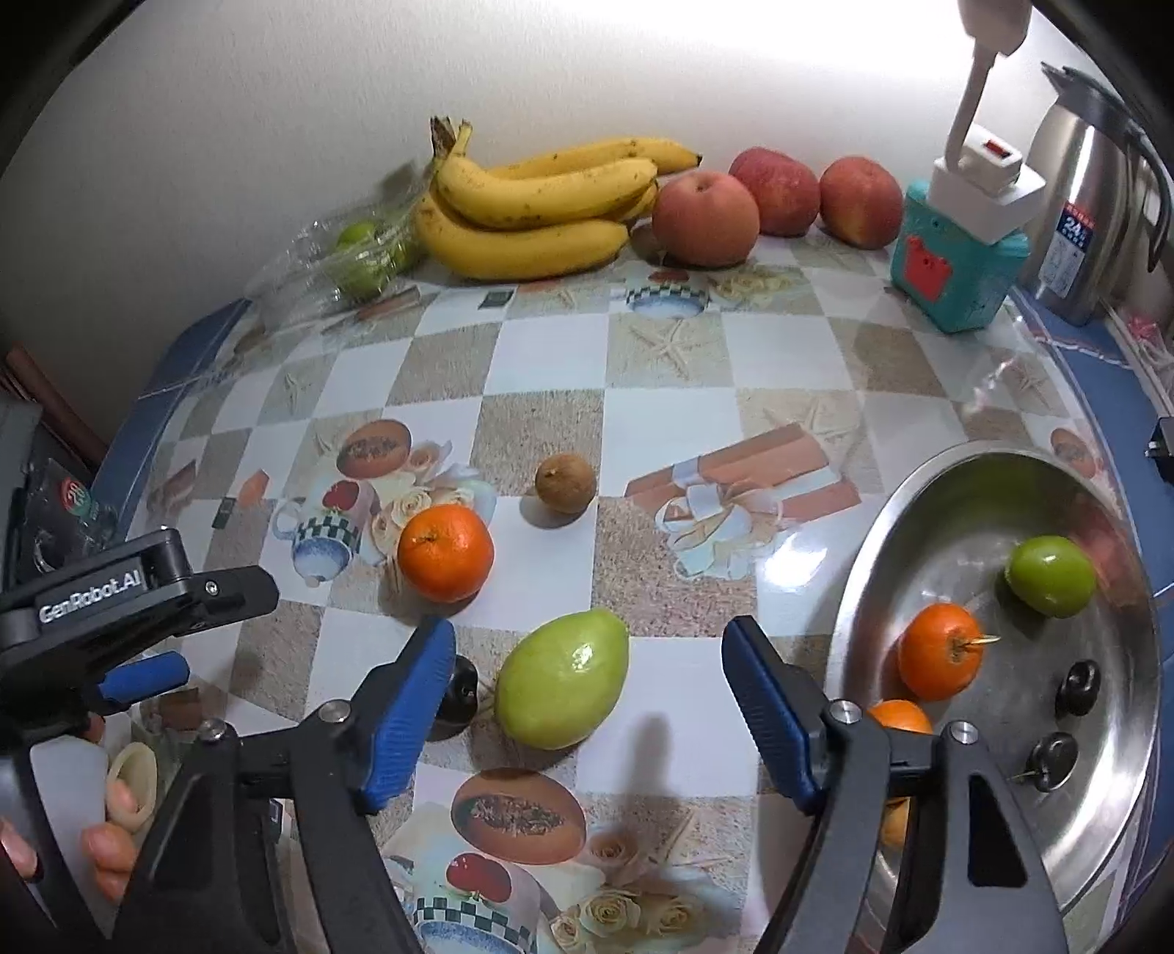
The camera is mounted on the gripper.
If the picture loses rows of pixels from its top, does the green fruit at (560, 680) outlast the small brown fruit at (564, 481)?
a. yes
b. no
a

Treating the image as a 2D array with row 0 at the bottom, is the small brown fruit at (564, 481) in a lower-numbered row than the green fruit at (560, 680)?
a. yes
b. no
b

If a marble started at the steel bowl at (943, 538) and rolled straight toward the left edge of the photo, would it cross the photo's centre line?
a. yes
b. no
a

